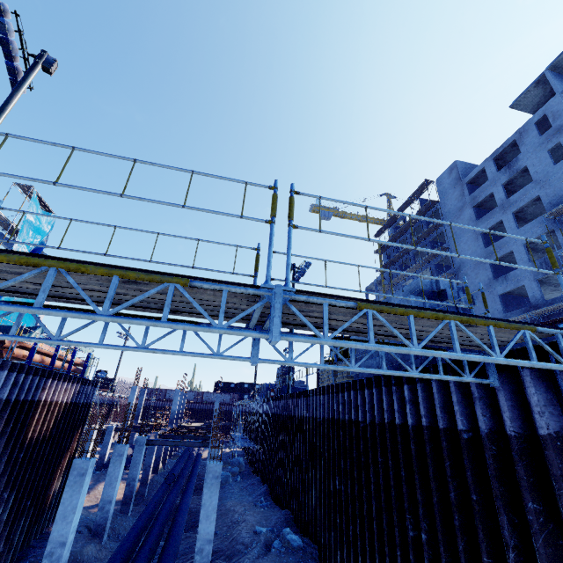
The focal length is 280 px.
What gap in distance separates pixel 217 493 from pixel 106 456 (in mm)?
22430

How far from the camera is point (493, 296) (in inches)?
1221

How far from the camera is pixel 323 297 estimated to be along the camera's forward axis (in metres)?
3.08

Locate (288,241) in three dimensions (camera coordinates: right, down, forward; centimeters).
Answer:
(8, -44, 311)

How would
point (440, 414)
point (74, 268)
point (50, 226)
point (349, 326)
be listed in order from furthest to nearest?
point (50, 226) → point (440, 414) → point (349, 326) → point (74, 268)

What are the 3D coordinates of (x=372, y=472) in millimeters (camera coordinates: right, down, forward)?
(2509, 5273, 7758)

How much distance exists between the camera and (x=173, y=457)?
38.6 meters

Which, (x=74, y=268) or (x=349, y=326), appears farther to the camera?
(x=349, y=326)

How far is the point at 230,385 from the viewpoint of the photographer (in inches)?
2781

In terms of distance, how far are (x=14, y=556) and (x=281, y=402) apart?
45.5ft

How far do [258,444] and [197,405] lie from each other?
3969 cm

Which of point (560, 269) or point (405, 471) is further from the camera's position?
point (560, 269)

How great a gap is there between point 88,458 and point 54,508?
6.93 metres

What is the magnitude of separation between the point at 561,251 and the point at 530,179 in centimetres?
1297

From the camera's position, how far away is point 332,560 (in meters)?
9.50

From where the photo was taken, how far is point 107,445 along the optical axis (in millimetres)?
27047

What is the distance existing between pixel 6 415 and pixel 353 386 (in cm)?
1239

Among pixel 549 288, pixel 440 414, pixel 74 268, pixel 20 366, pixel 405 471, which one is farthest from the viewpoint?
pixel 549 288

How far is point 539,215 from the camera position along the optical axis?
1226 inches

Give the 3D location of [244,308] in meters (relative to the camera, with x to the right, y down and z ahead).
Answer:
(-0.45, 0.33, 3.47)

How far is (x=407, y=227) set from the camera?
47.5 metres

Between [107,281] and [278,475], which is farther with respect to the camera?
[278,475]

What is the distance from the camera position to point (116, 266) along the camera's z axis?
2.67 metres
